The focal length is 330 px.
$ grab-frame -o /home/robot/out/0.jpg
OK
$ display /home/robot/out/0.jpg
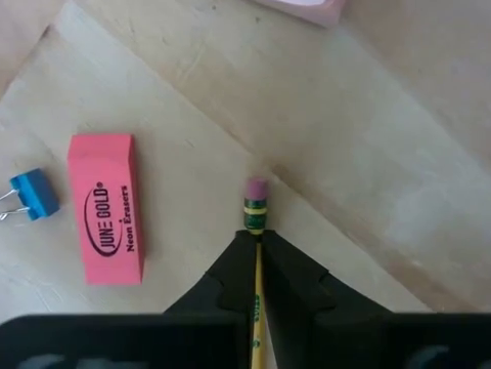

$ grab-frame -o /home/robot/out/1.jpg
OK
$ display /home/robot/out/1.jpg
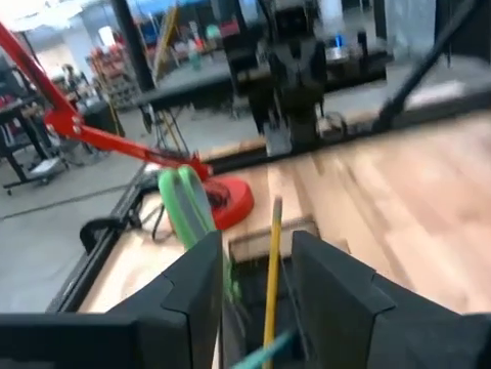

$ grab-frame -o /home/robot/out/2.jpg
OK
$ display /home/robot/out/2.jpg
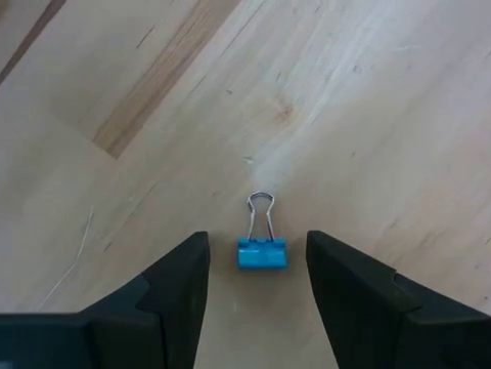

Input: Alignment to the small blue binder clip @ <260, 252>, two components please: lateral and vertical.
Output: right: 0.1 cm, then down: 0.4 cm
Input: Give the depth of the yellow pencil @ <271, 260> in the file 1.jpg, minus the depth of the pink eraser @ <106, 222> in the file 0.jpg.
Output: 16.7 cm
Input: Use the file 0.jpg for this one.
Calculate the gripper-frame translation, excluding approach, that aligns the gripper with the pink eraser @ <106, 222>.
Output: left: 4.8 cm, then up: 0.9 cm
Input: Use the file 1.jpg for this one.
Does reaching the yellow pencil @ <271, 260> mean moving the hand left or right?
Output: right
